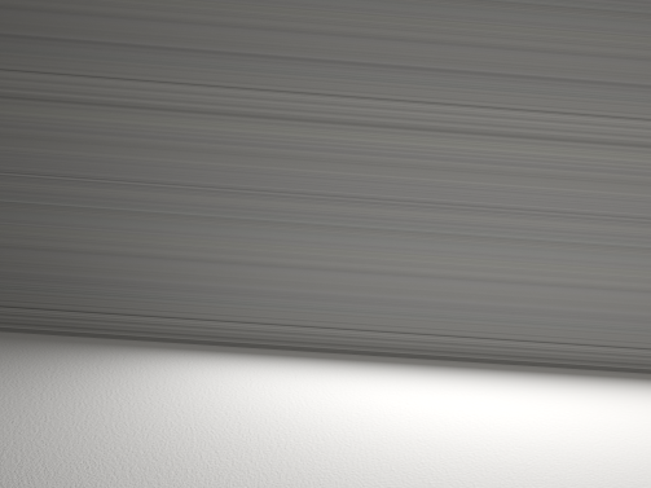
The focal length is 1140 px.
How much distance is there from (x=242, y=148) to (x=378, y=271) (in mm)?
682

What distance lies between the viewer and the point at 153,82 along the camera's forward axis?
4.12 metres

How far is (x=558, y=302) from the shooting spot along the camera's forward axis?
4.33 m

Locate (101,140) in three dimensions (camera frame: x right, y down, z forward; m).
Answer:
(-0.81, -0.38, 4.15)

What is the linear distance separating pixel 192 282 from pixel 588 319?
150 cm

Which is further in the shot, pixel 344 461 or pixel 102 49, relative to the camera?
pixel 102 49

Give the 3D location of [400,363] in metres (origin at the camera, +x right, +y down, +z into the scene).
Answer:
(0.28, 0.44, 4.26)

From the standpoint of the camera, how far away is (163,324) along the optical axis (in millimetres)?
4276

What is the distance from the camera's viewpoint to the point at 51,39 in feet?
13.4

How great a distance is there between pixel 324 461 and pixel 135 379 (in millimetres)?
878

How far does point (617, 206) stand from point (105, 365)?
1.96m

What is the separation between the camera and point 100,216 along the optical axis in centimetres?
420

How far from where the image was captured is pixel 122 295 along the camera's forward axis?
4250 mm

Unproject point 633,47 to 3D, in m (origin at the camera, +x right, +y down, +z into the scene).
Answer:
(1.14, -0.73, 4.18)

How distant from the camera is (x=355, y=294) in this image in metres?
4.29

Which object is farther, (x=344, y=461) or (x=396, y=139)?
(x=396, y=139)

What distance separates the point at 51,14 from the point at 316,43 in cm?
96

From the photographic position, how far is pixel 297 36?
411 centimetres

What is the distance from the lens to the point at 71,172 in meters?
4.16

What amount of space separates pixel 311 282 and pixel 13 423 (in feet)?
4.39
